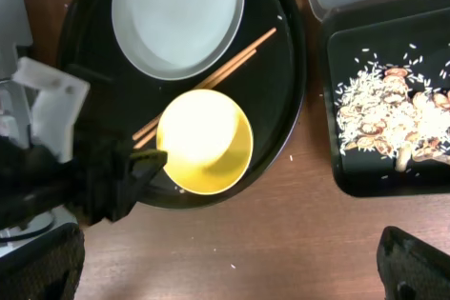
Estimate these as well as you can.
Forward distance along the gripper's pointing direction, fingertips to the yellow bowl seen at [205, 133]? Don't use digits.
Two hundred eighty-seven millimetres
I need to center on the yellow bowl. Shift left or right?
Left
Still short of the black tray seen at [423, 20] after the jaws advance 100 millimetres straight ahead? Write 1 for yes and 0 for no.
1
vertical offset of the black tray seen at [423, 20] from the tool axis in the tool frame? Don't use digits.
Forty-one millimetres up
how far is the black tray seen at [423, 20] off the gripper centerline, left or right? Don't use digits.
One hundred ninety-eight millimetres right
